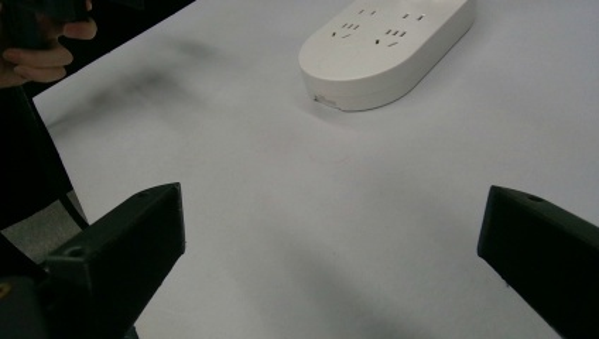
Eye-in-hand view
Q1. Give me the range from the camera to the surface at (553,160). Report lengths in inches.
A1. The surface at (553,160) has a depth from the camera of 6.6 in.

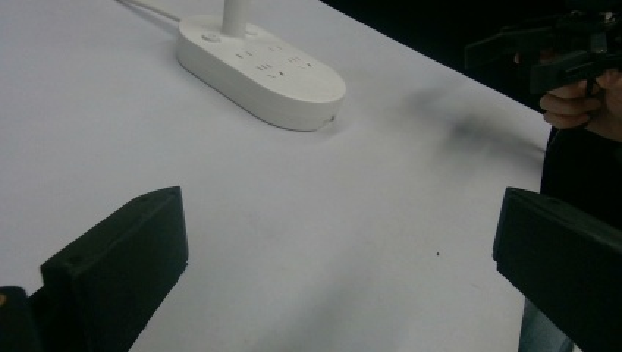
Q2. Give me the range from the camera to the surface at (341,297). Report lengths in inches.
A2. The surface at (341,297) has a depth from the camera of 6.8 in.

